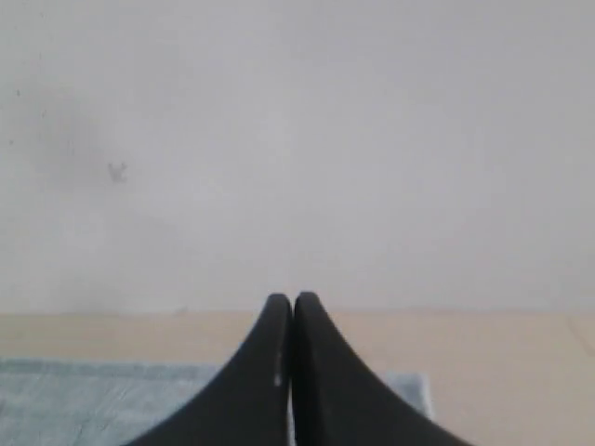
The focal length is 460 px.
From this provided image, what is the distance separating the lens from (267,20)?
0.518 m

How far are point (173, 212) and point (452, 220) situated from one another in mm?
387

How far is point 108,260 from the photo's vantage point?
69.1 cm

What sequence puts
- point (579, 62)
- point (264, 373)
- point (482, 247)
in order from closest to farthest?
point (264, 373) → point (579, 62) → point (482, 247)

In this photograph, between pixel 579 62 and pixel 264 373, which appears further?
pixel 579 62

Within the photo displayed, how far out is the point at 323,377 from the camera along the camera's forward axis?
78mm

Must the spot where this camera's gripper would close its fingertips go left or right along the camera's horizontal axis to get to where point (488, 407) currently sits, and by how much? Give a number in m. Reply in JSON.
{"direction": "right", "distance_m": 0.221}

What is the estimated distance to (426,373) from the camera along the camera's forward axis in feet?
1.926

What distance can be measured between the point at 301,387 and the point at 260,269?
60.2 centimetres

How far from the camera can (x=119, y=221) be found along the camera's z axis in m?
0.657

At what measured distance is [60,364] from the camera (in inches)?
24.25

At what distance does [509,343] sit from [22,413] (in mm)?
625

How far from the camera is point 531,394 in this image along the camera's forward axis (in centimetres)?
54.7

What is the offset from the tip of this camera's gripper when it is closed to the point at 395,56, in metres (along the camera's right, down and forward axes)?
(0.114, -0.201, 0.407)

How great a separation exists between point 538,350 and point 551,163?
0.825 ft

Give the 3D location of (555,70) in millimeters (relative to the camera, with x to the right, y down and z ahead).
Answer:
(292, -151, 522)

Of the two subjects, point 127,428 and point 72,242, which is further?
point 72,242

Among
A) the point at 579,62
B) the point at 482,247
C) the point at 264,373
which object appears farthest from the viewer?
the point at 482,247

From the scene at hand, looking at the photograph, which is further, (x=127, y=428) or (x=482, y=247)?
(x=482, y=247)

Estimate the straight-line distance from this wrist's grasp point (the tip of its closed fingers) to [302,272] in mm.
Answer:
569

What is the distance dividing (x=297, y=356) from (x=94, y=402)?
0.563 meters

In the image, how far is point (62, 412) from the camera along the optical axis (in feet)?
1.788

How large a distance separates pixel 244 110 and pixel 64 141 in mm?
244

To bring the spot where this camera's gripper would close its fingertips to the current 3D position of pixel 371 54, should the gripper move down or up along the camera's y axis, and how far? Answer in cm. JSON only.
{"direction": "up", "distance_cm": 20.4}

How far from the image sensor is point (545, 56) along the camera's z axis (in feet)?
1.694

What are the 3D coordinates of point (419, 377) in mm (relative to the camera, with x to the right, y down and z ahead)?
(154, 216, 575)

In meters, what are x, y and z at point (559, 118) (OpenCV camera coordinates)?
(0.312, -0.102, 0.549)
